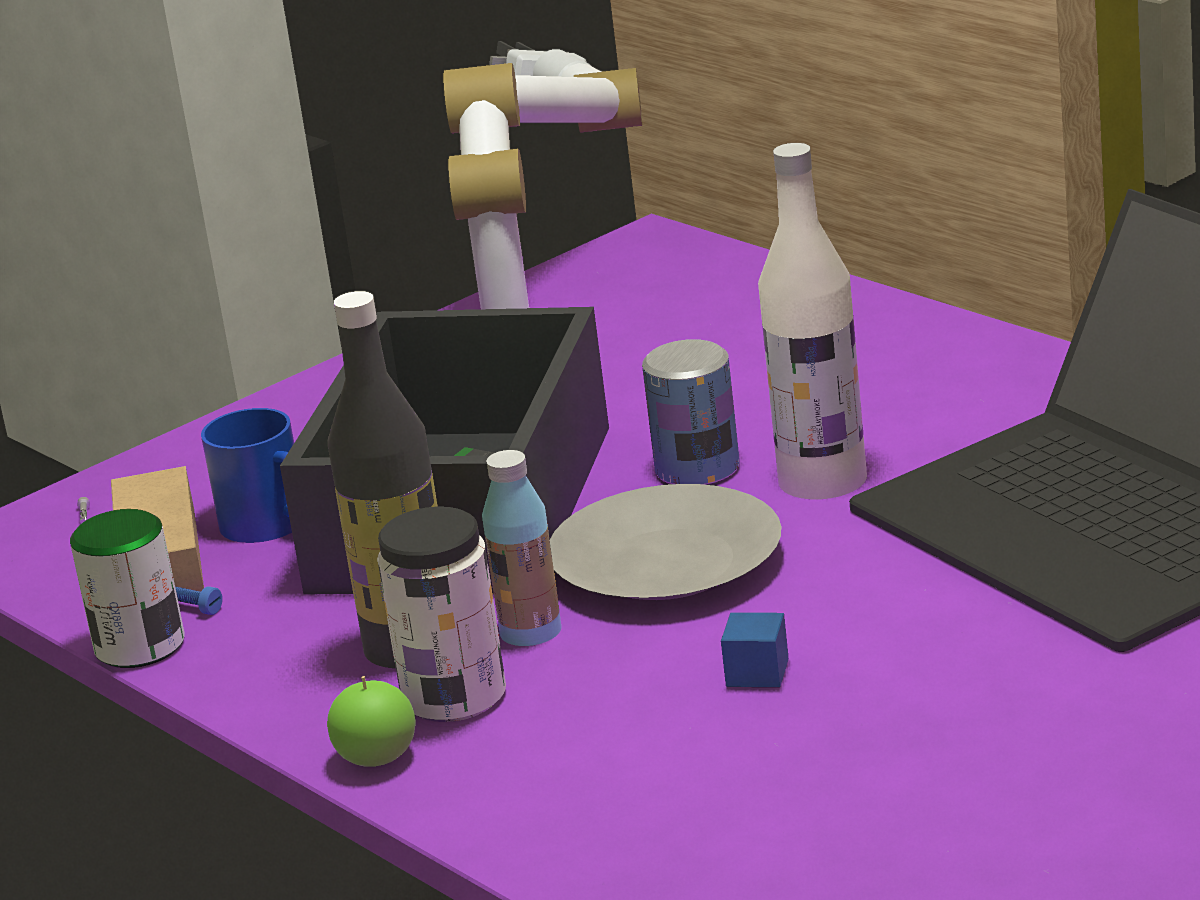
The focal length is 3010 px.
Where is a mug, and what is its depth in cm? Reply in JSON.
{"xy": [249, 473], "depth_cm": 255.8}
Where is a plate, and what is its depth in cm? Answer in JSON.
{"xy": [664, 541], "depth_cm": 249.5}
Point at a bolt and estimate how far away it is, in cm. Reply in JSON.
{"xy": [202, 598], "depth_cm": 246.9}
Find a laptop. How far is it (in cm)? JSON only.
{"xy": [1092, 461], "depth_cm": 251.4}
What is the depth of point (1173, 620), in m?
2.28
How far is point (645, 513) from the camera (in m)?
2.52
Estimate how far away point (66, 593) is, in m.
2.54
